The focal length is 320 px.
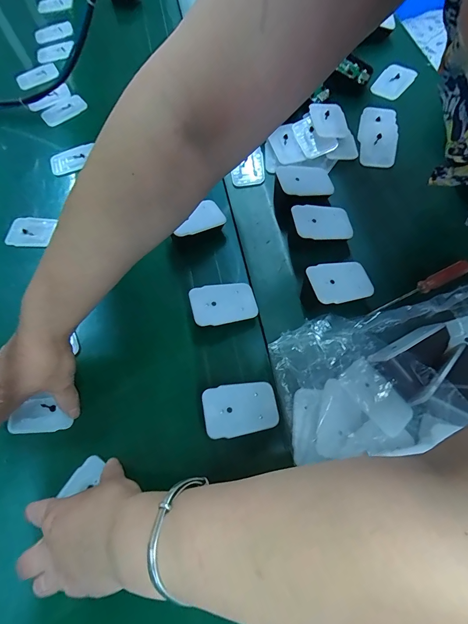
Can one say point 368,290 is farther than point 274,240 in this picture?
No

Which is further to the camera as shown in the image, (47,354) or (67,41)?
(67,41)

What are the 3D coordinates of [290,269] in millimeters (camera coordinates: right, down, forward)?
(66, -49, 370)

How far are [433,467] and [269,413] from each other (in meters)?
0.173

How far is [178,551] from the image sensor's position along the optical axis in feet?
0.548

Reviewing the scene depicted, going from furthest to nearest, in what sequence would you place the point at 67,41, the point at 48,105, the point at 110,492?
the point at 67,41 → the point at 48,105 → the point at 110,492

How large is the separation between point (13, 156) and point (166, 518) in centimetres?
65.5

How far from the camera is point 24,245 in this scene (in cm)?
42.3

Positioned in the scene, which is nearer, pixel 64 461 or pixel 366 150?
pixel 64 461

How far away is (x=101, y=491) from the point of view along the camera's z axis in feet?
0.749

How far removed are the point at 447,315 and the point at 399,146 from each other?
0.247 metres

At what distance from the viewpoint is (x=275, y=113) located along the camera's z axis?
21.1cm

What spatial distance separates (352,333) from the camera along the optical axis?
1.001 feet

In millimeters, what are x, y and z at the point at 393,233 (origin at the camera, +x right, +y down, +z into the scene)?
(209, -102, 415)

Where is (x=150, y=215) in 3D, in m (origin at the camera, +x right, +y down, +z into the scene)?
(-0.059, -0.069, 0.226)

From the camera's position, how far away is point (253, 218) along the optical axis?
405 millimetres

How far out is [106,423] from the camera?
0.349 m

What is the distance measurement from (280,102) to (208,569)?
27.2 cm

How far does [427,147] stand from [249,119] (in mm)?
345

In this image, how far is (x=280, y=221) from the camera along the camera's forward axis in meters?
0.407

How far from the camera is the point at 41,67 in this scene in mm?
570

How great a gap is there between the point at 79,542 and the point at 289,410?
7.62 inches

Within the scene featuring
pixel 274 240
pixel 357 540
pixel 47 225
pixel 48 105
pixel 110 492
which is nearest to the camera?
pixel 357 540
